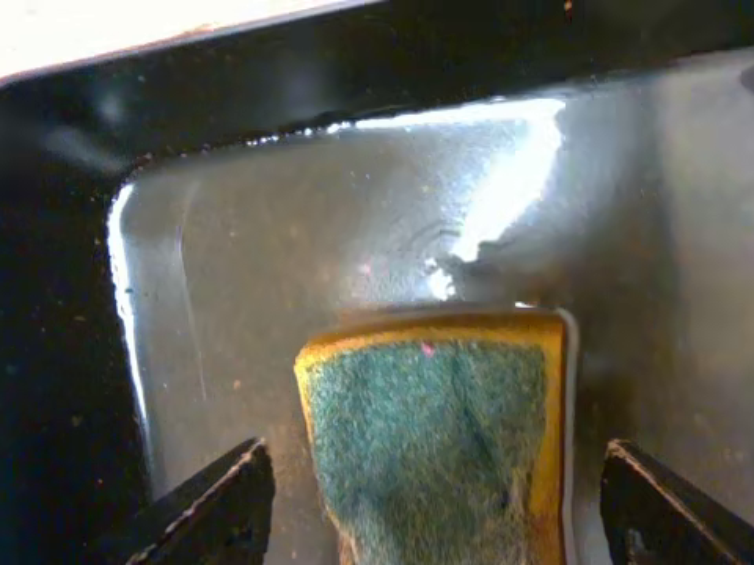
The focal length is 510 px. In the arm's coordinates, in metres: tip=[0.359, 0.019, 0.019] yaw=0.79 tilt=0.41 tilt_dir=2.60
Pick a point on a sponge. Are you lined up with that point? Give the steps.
Sponge: pixel (432, 415)
Going straight down, the gripper lands at: (434, 467)
Gap right in the image ≈ 0.000 m
Gap up in the image ≈ 0.013 m
Image right, in the arm's axes = (cos(yaw), sin(yaw)) = (cos(0.79), sin(0.79)) = (0.704, 0.710)
Image up, in the arm's axes = (-sin(yaw), cos(yaw)) = (-0.710, 0.704)
Move = gap right × image right + gap up × image up = 0.000 × (0.704, 0.710) + 0.013 × (-0.710, 0.704) = (-0.009, 0.009) m
Target = tip + move = (0.359, 0.019) + (-0.009, 0.009) = (0.350, 0.028) m
Length of the move = √((-0.009)² + 0.009²) = 0.013 m
Lined up (within 0.02 m)? 0.013 < 0.02, so yes
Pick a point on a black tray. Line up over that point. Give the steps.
Black tray: pixel (32, 236)
Going straight down, the gripper lands at: (434, 467)
Gap right in the image ≈ -0.087 m
Gap up in the image ≈ 0.044 m
Image right, in the arm's axes = (cos(yaw), sin(yaw)) = (cos(0.79), sin(0.79)) = (0.704, 0.710)
Image up, in the arm's axes = (-sin(yaw), cos(yaw)) = (-0.710, 0.704)
Move = gap right × image right + gap up × image up = -0.087 × (0.704, 0.710) + 0.044 × (-0.710, 0.704) = (-0.092, -0.031) m
Target = tip + move = (0.359, 0.019) + (-0.092, -0.031) = (0.267, -0.012) m
Length of the move = √((-0.092)² + (-0.031)²) = 0.097 m
Lined up before moving (within 0.02 m)? 0.097 ≥ 0.02, so no
